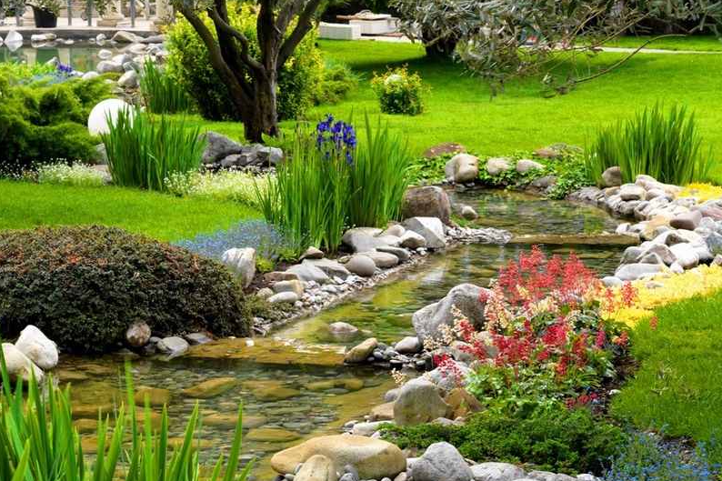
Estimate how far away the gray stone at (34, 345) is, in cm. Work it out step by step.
Opposite edges: (20, 331), (57, 363)
Actual span ≈ 31.9 cm
Apparent span = √((57 − 20)² + (363 − 331)²) = 49 px
Focal length ≈ 1360 px
Depth = focal length × actual span ÷ apparent span = 1360 × 31.9 ÷ 49 = 885.4 cm
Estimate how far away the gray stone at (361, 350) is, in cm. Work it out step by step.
Opposite edges: (344, 362), (378, 342)
Actual span ≈ 26.5 cm
Apparent span = √((378 − 344)² + (362 − 342)²) = 39 px
Depth = focal length × actual span ÷ apparent span = 1360 × 26.5 ÷ 39 = 924.1 cm
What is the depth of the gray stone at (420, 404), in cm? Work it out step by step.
Opposite edges: (392, 406), (448, 406)
Actual span ≈ 30.3 cm
Apparent span = 448 − 392 = 56 px
Depth = focal length × actual span ÷ apparent span = 1360 × 30.3 ÷ 56 = 735.9 cm
